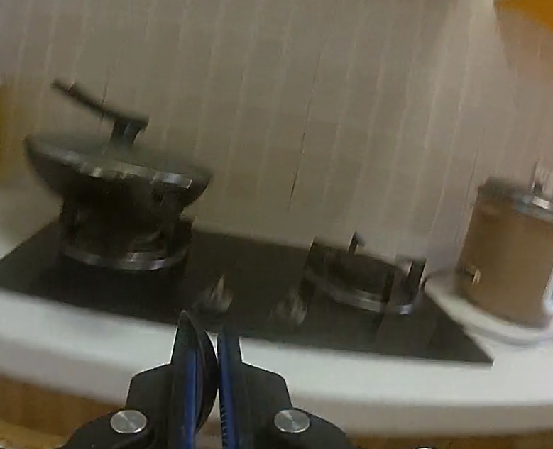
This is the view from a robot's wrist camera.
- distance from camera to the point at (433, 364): 53.5 cm
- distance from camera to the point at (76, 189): 55.8 cm
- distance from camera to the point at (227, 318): 53.4 cm
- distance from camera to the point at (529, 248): 72.1 cm
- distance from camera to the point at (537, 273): 71.5 cm
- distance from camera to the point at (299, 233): 100.9 cm
